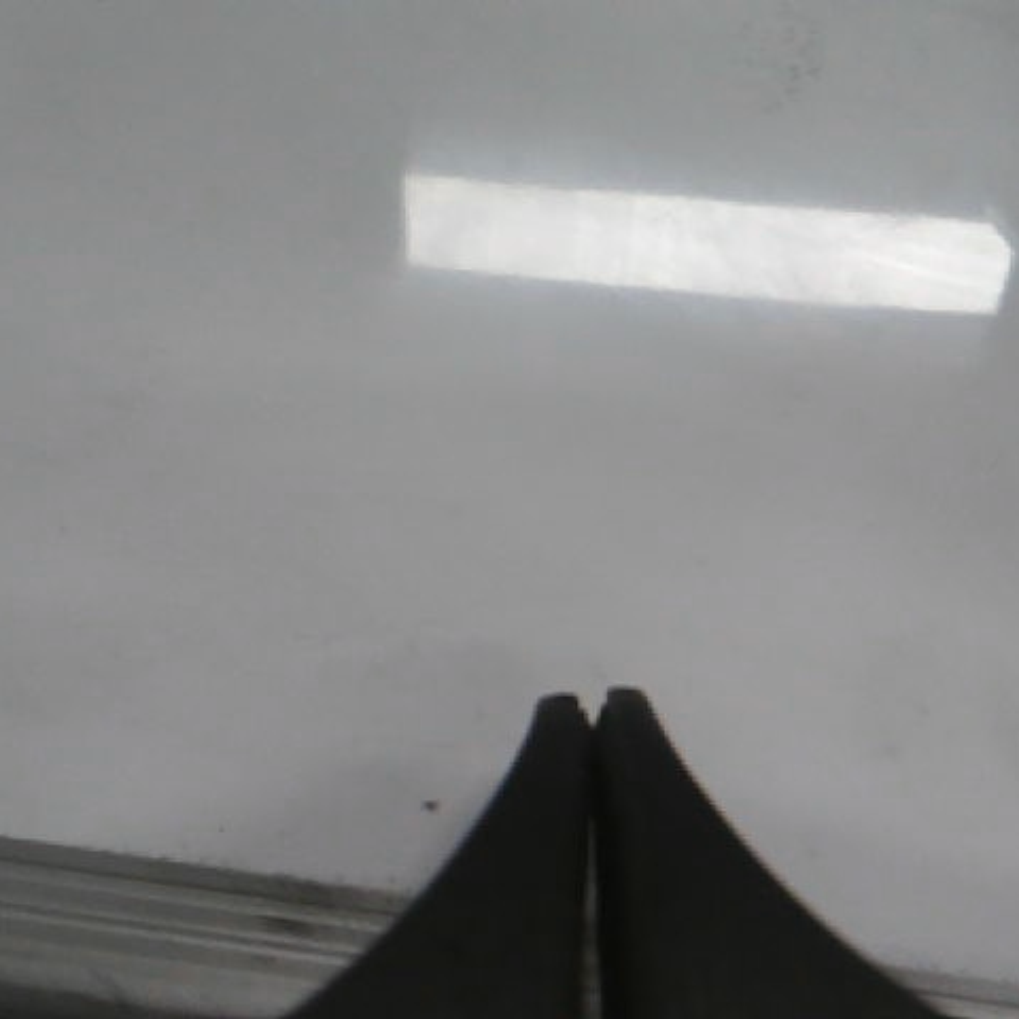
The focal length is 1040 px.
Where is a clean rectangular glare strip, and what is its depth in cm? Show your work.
Pixel: (574, 234)
Endpoints: (407, 221), (1008, 272)
Size in pixels = √((1008 - 407)² + (272 - 221)²) = 603 px
True size ≈ 10.7 cm
Distance = focal length · true size / size in pixels = 1040 · 10.7 / 603 = 18.5 cm
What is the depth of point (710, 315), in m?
0.181
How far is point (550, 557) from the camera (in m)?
0.171
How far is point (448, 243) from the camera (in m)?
0.181
